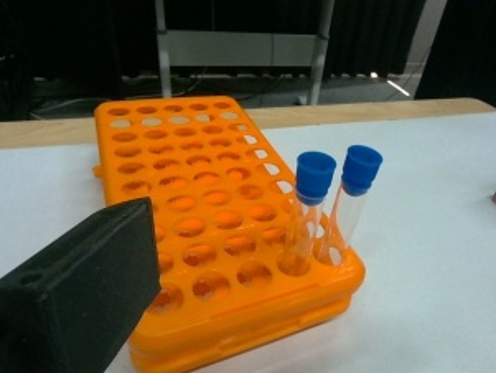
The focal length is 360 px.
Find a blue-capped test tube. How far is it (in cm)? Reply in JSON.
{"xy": [363, 162], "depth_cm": 15.6}
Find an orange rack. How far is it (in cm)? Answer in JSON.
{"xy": [188, 154], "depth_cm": 26.4}
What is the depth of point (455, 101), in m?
0.646
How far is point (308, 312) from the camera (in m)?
0.200
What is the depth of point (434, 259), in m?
0.282
